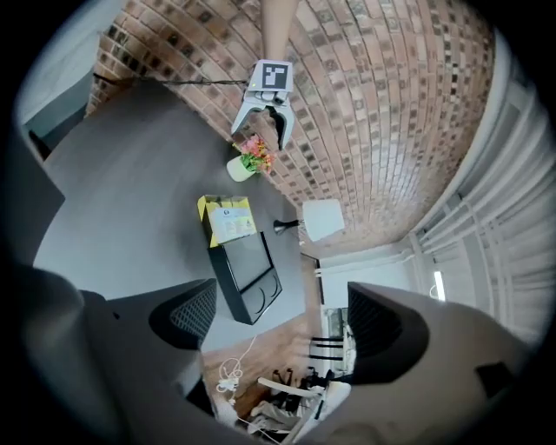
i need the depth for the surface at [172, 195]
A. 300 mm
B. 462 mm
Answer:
A
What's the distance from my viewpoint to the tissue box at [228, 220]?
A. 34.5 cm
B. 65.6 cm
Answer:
A
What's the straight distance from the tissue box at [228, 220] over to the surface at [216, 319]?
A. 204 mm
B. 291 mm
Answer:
B
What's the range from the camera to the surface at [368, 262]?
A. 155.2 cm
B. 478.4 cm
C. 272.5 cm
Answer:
C
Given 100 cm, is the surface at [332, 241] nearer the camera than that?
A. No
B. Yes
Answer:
A
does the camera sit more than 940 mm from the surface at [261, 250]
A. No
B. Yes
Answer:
A
